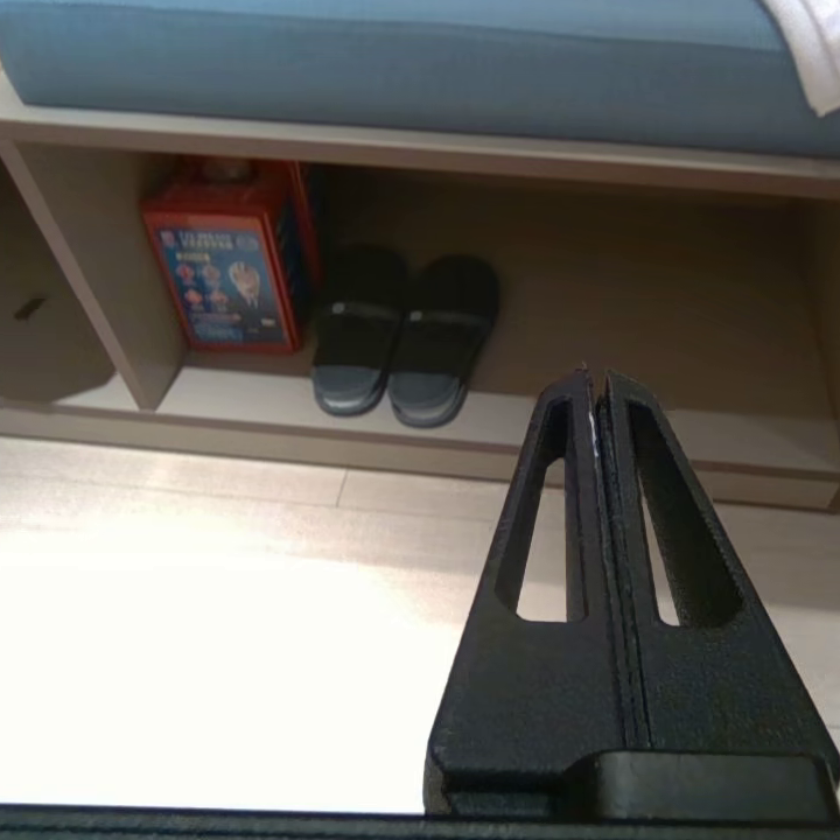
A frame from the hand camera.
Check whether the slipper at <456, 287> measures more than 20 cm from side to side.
No.
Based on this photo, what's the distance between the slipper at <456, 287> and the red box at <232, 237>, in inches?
About 10.7 in.
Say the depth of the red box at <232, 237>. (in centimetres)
It's 80.3 cm away.
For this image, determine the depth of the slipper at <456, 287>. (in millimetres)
It's 959 mm away.
